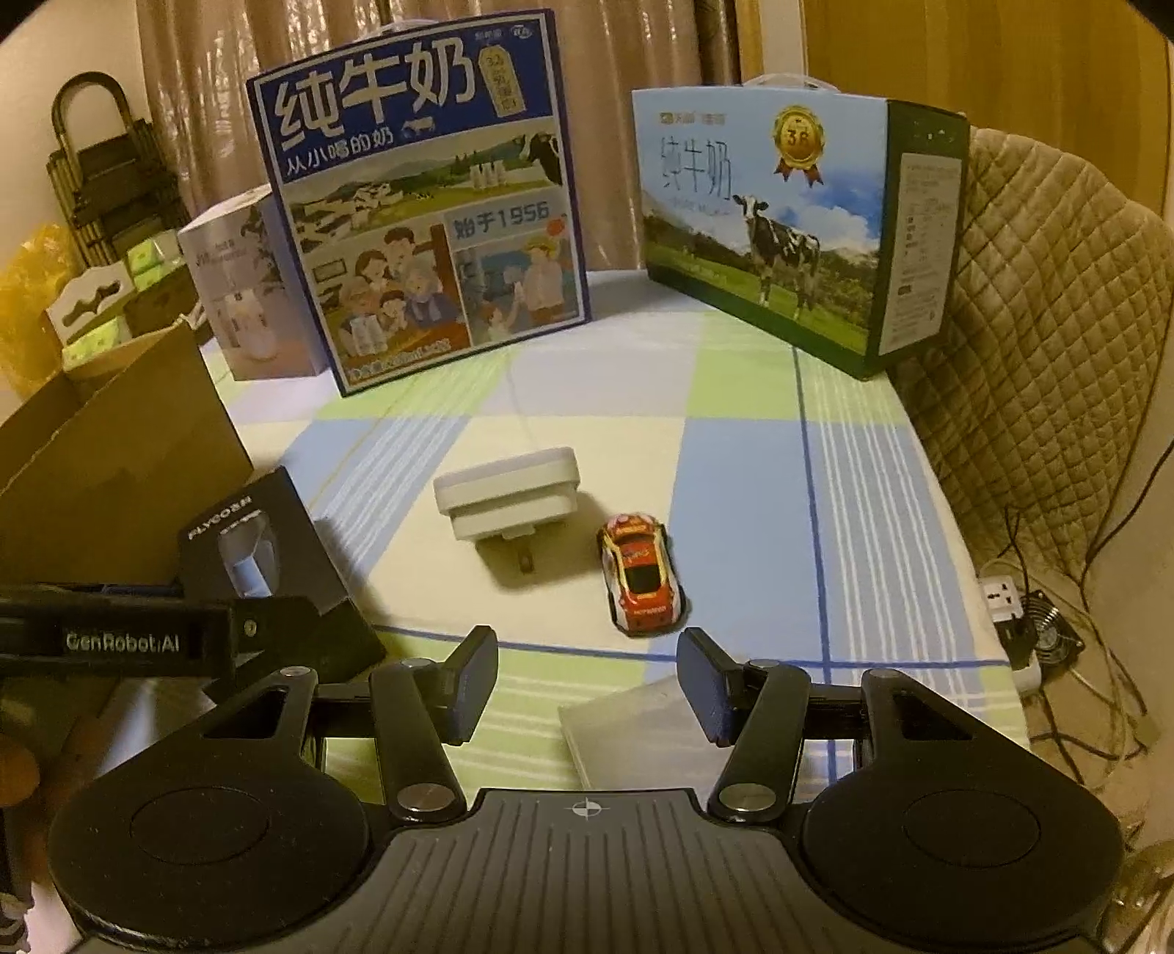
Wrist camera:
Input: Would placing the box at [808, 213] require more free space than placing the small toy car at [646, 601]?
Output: yes
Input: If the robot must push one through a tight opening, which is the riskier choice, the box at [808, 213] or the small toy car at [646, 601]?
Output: the box
